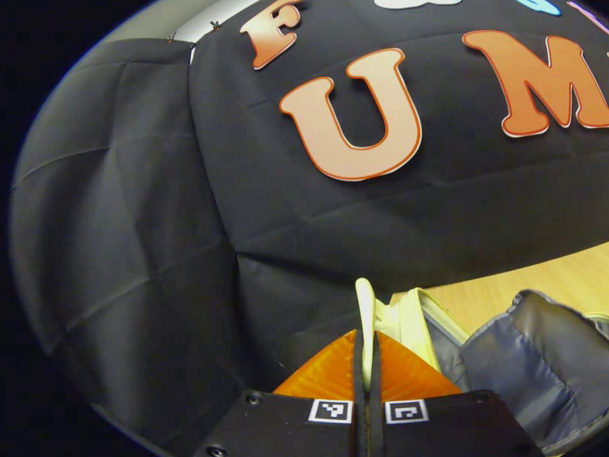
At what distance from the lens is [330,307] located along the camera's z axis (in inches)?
29.01

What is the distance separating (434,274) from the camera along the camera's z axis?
583mm

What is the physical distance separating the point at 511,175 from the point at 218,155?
790mm

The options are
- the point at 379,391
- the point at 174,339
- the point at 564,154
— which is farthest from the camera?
the point at 174,339

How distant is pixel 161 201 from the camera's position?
58.8cm

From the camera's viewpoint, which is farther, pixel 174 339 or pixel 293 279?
pixel 293 279

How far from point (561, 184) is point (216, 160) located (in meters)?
0.962

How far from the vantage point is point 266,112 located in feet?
1.850

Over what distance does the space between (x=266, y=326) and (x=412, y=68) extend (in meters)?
0.912

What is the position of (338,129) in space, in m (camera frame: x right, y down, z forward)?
(0.066, -0.257, 0.509)

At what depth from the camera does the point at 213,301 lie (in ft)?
2.116

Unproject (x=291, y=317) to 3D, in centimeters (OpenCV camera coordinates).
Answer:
(-5.5, 32.7, 74.6)

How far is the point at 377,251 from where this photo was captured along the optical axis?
0.613 m

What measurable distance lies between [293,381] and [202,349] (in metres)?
0.635

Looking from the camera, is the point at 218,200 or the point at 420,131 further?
the point at 218,200

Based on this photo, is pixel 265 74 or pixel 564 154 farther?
pixel 265 74

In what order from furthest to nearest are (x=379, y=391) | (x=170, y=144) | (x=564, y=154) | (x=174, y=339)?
(x=170, y=144) → (x=174, y=339) → (x=564, y=154) → (x=379, y=391)

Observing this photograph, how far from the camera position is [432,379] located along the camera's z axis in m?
0.072

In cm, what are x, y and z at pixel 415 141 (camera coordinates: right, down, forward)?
(22.7, -21.9, 44.9)

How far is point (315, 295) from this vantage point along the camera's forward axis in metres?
0.739

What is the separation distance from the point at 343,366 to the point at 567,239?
74.5 cm

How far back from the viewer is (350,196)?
57.2 centimetres

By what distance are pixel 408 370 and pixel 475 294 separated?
1.896 feet
